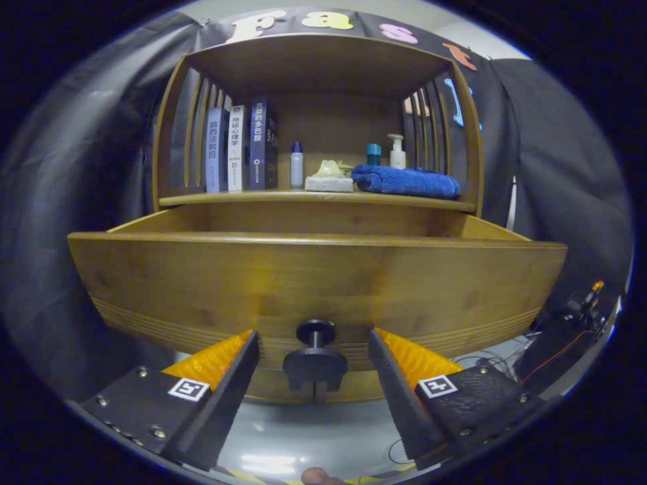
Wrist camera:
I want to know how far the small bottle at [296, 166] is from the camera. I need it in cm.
53.0 centimeters

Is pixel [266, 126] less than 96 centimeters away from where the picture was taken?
yes

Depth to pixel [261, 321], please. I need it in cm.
14.0 centimeters

